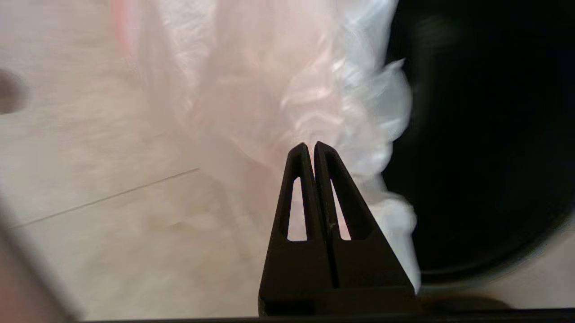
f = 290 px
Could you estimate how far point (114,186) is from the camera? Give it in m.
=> ~0.426 metres.
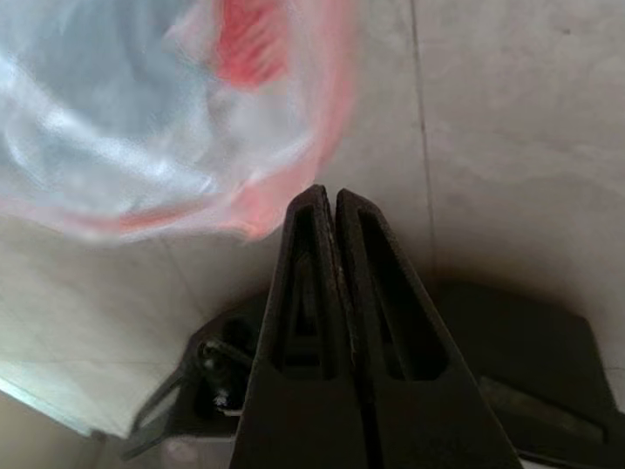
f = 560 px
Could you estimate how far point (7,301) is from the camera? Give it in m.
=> ~0.774 metres.
